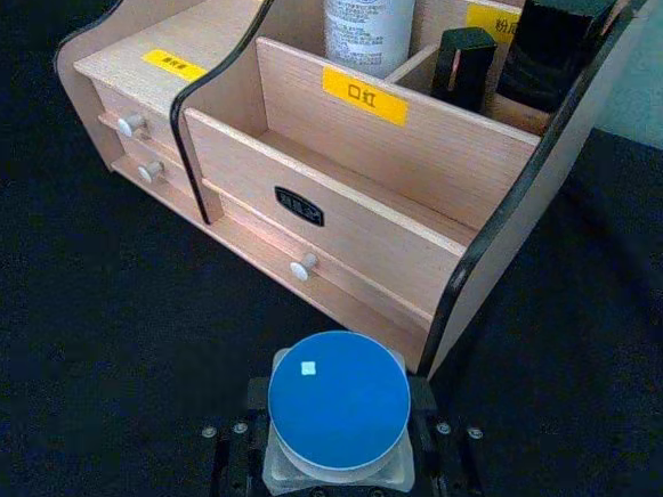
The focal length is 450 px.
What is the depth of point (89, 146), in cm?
36.6
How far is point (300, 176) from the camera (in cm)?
19.8
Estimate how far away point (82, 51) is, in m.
0.283
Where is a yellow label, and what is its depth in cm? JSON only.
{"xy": [365, 96], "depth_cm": 21.9}
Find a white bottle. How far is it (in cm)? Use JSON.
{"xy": [369, 17], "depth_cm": 21.1}
